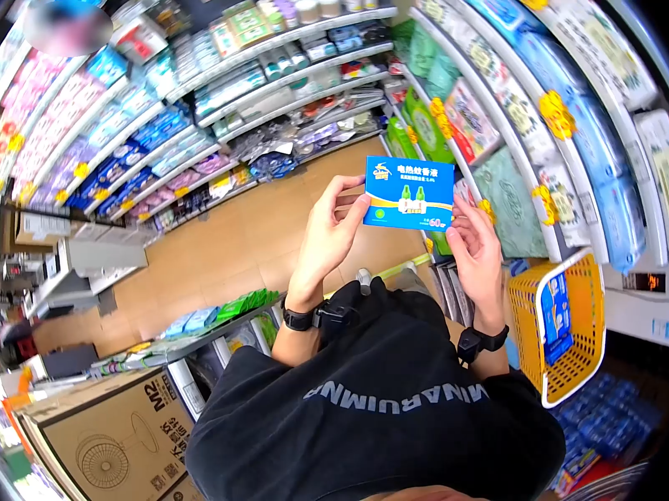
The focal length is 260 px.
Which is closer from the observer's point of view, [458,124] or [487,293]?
[487,293]

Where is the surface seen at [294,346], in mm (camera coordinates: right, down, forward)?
(-61, 151, 386)

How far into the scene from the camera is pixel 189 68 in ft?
1.984

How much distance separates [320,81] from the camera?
0.946 meters

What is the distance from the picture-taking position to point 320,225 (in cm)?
32.0

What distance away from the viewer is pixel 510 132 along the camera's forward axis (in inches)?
19.52

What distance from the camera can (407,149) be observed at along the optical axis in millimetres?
1256

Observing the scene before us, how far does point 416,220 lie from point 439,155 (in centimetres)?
82.1

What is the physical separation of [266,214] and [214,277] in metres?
0.586

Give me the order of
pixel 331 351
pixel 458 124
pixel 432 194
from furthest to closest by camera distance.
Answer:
pixel 458 124
pixel 331 351
pixel 432 194

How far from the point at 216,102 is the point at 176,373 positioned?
0.929 m

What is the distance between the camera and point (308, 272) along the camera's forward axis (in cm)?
32.4

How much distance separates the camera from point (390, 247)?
1.546m

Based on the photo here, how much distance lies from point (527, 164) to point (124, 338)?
113.83 inches

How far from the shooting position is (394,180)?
341 millimetres

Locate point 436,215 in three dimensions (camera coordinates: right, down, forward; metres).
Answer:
(0.144, -0.049, 0.344)

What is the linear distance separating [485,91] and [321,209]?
600mm

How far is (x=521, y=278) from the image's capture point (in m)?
0.622

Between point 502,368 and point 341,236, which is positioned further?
point 502,368

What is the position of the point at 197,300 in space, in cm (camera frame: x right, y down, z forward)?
(-102.0, 37.8, 172.4)

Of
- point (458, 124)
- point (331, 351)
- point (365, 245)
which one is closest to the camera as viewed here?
point (331, 351)

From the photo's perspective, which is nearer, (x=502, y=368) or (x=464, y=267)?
(x=464, y=267)

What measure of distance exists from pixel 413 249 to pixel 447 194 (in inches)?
51.42
